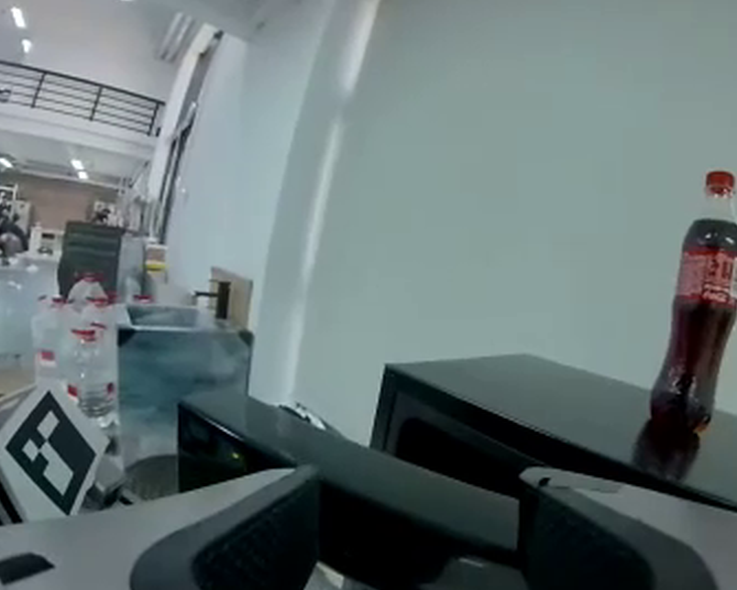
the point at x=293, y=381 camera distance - 1456 mm
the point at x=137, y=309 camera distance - 1275 mm
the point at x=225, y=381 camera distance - 1261 mm
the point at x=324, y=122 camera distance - 1341 mm
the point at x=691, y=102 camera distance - 464 mm
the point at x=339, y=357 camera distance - 1231 mm
